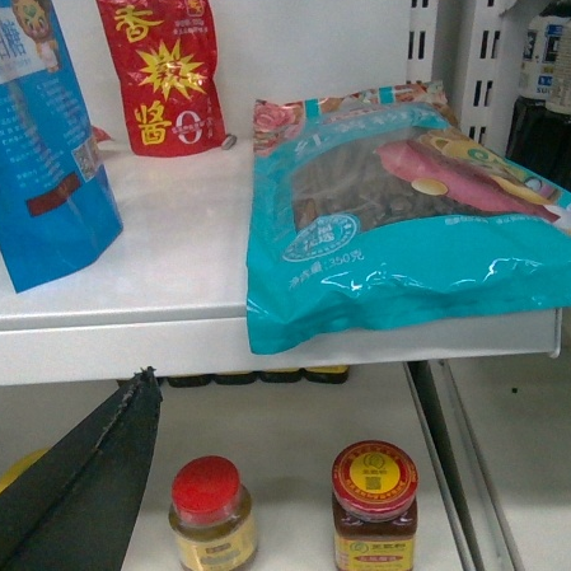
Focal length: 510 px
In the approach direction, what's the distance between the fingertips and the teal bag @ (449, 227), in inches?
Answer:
6.1 in
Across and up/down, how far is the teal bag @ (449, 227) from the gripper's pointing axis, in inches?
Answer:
right: 2.2 in, down: 1.4 in
